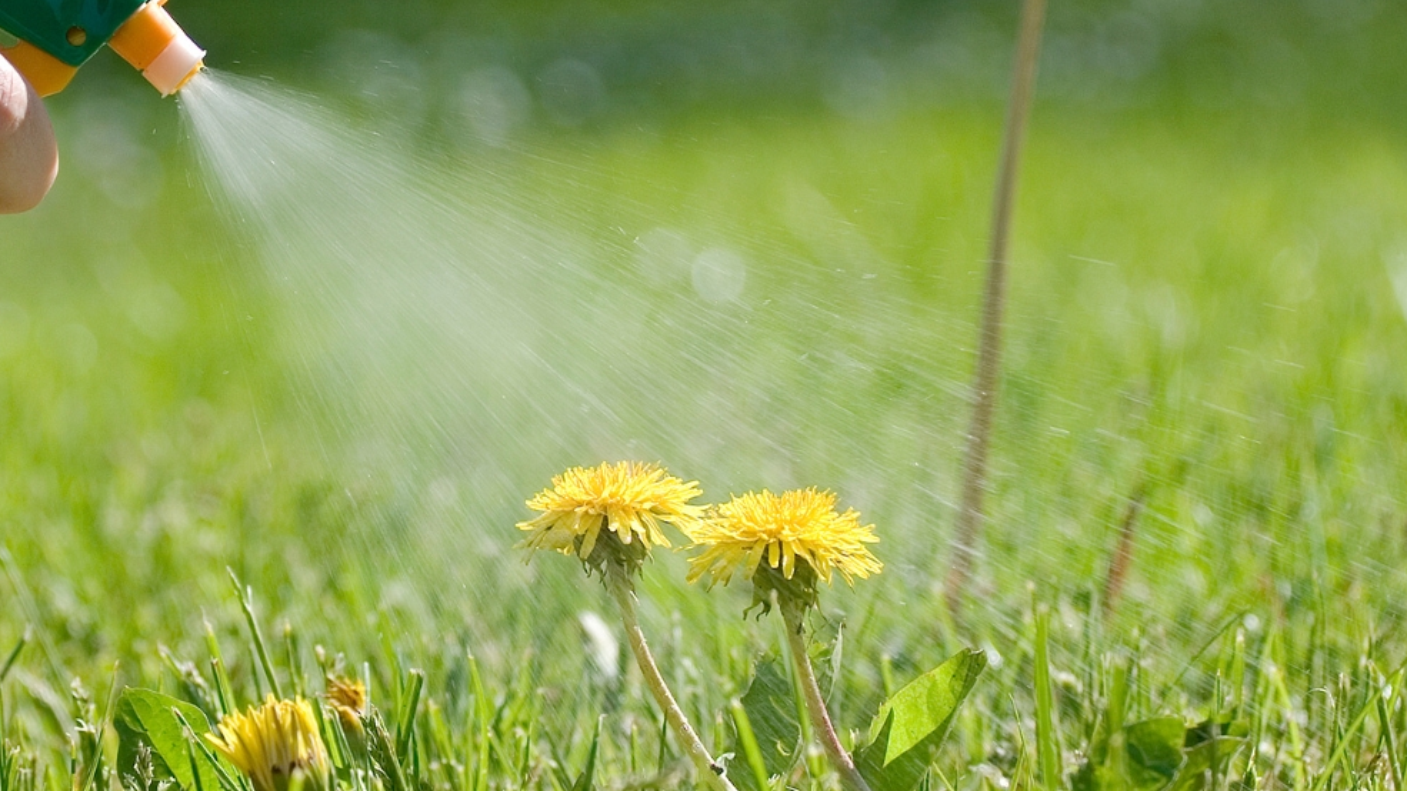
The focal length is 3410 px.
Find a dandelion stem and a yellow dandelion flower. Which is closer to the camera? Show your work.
Dandelion stem: at (1003, 219), depth: about 80.1 cm
Yellow dandelion flower: at (783, 540), depth: about 66.9 cm
Compare the depths: 66.9 < 80.1
Closer to the camera: yellow dandelion flower
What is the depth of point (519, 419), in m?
0.94
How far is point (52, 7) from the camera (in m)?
0.73
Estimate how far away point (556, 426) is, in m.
0.93
